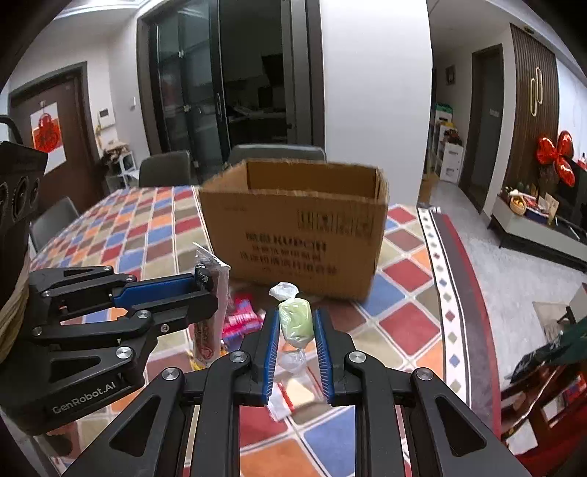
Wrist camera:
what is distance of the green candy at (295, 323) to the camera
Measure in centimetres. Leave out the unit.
11.7
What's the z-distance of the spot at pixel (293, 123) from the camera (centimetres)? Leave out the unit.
140.2
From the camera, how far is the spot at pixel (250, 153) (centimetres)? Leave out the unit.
71.0
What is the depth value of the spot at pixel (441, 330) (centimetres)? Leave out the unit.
25.1
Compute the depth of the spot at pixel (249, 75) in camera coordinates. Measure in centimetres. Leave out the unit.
267.8
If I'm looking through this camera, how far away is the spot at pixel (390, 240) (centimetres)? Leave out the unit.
41.8
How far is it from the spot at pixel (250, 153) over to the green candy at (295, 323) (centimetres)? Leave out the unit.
71.9
